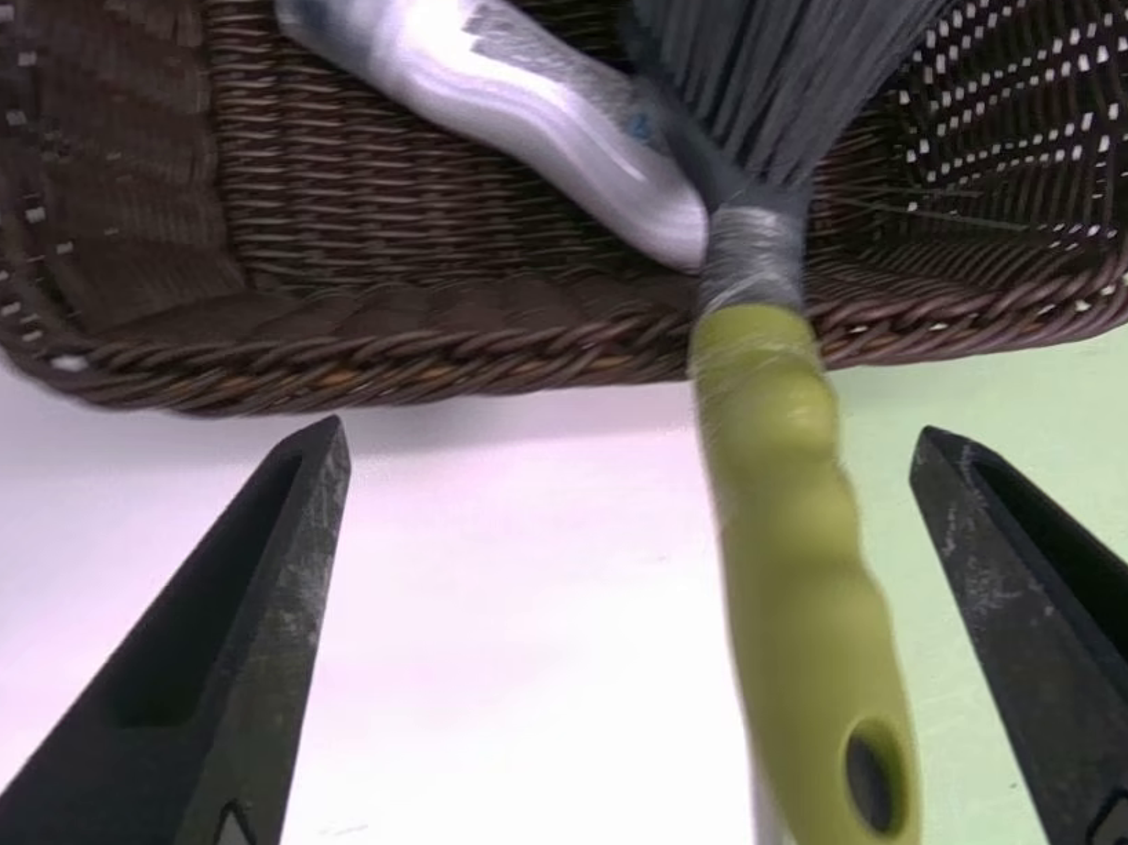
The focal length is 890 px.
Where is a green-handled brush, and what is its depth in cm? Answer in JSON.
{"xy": [766, 53], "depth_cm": 18.9}
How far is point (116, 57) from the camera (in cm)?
24.8
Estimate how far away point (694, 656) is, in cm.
31.3
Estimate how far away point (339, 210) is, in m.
0.292
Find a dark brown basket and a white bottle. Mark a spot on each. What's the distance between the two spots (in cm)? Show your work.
Dark brown basket: at (251, 250), depth ≈ 29.0 cm
White bottle: at (422, 36), depth ≈ 25.3 cm
Offset in the image plane ≈ 8.0 cm
Depth offset = 29.0 - 25.3 = 3.7 cm
Straight-line distance = √(offset in the image plane² + depth offset²) = √(8.0² + 3.7²) = 8.8 cm
